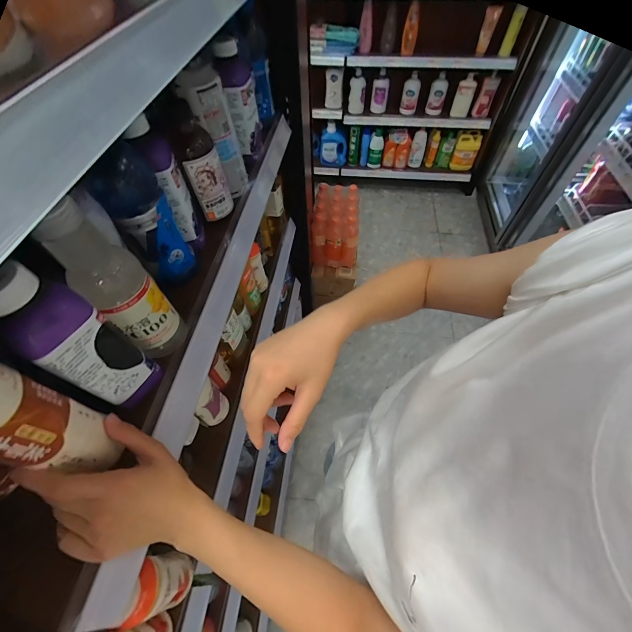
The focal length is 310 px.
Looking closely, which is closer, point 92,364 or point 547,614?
point 547,614

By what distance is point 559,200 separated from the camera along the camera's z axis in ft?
4.77

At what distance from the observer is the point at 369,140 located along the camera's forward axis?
2.19 meters

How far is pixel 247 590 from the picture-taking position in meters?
0.30

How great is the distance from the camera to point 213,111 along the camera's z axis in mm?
438

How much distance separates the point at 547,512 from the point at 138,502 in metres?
0.31

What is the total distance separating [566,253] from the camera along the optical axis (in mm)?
200

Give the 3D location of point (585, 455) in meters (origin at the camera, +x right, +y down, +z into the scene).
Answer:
(0.142, 0.073, 0.162)

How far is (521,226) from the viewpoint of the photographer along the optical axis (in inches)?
62.30

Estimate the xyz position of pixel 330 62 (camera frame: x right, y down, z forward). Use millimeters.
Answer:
(88, -1528, 1849)

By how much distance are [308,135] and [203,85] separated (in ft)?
2.66

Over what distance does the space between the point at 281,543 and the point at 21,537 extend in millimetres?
246

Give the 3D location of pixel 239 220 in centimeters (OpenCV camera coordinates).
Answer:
(-13.5, -16.9, 54.2)

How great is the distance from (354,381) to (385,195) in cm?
153.8

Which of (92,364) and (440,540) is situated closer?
(440,540)

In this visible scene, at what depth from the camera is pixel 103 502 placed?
0.26 metres

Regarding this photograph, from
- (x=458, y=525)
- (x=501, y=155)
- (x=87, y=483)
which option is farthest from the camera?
(x=501, y=155)

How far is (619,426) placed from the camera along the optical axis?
152 mm

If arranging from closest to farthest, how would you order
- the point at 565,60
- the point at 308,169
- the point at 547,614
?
the point at 547,614 → the point at 308,169 → the point at 565,60

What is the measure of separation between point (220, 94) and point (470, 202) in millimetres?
2183

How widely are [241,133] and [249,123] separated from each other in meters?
0.02

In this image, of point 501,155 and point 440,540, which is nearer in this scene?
point 440,540

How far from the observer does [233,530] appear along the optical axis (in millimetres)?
305
